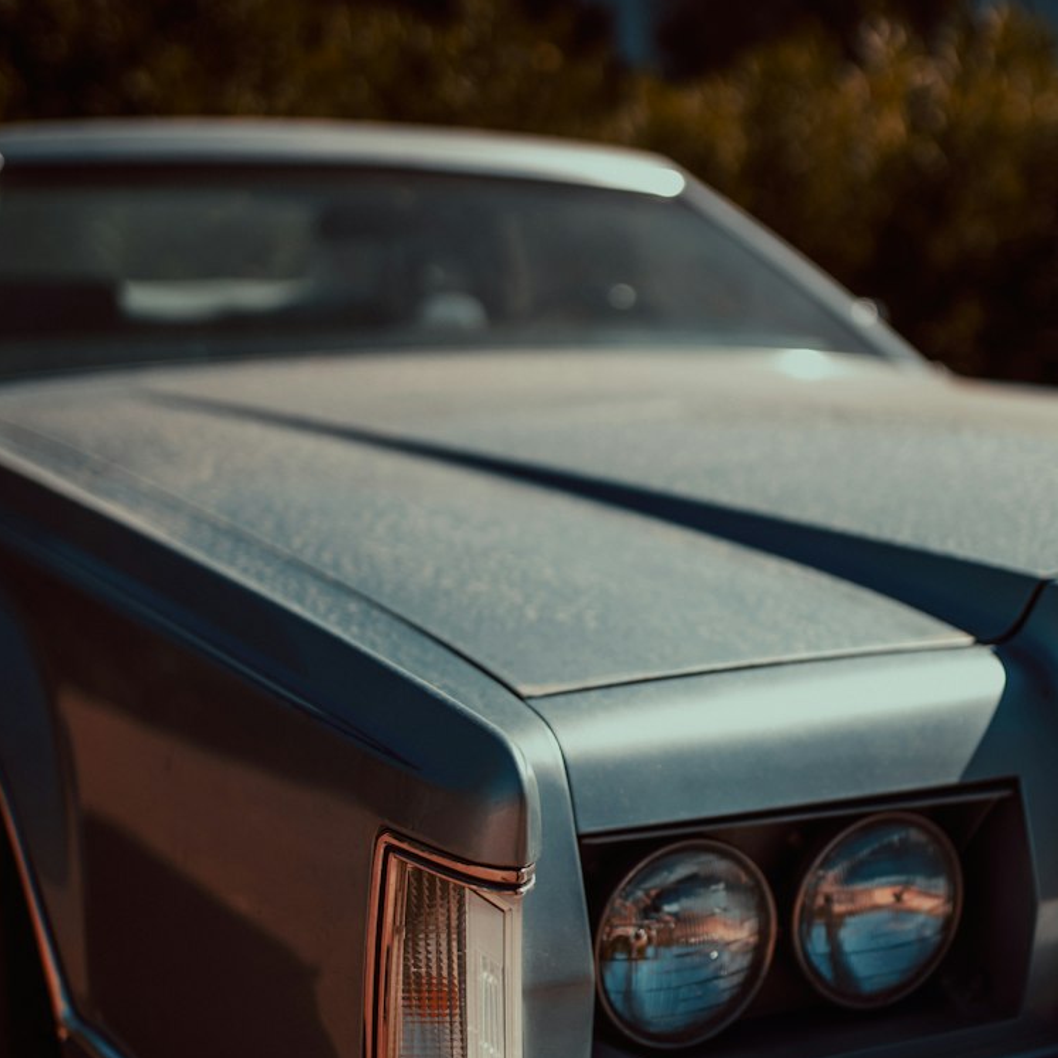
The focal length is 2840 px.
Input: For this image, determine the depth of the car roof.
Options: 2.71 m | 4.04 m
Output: 4.04 m
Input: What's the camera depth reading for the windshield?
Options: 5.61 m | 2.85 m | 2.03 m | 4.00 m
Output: 4.00 m
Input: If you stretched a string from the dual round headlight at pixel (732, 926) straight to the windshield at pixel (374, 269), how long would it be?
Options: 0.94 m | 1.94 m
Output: 1.94 m
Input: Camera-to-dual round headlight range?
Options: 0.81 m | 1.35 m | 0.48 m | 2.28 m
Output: 2.28 m
